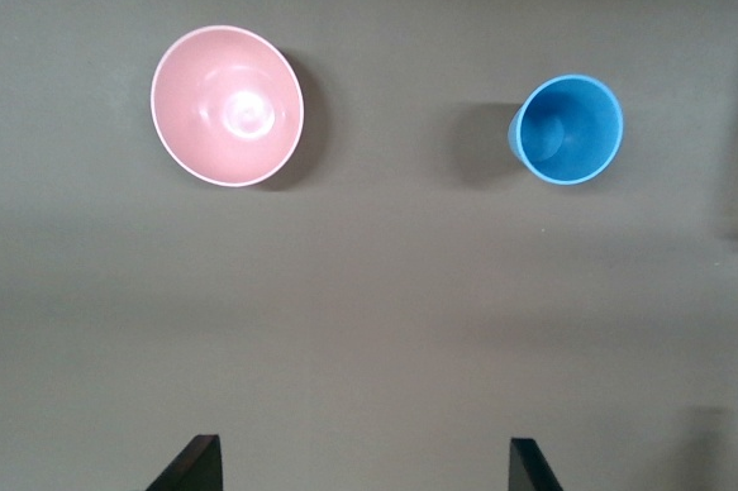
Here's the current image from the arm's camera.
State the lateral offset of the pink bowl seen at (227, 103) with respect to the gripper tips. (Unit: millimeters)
left by 155 mm

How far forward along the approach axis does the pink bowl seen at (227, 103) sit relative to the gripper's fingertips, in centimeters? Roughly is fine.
33 cm

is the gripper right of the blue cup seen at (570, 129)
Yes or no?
no

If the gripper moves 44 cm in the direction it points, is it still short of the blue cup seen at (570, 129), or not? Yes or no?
no

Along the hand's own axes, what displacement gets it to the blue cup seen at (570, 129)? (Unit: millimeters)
right by 173 mm, up by 158 mm, forward by 320 mm

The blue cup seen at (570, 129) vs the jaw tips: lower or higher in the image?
higher

